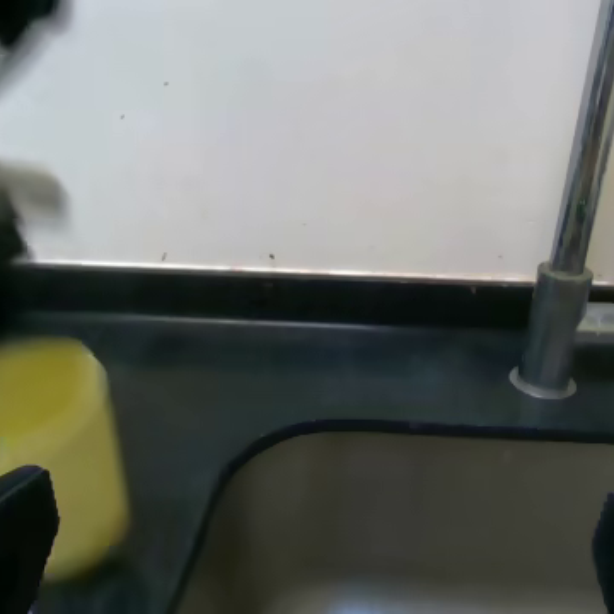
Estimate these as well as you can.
Question: The faucet is not as close as the yellow cup to which side edge of the photo, right or left?
Answer: left

Question: Suppose the faucet stays put and the yellow cup is blown away from it. Would the yellow cup drift to the right in the photo?
Answer: no

Question: If the true camera distance of the faucet were mistakenly recorded as the distance of the yellow cup, would the recorded value for the yellow cup be too high or too low?
Answer: too high

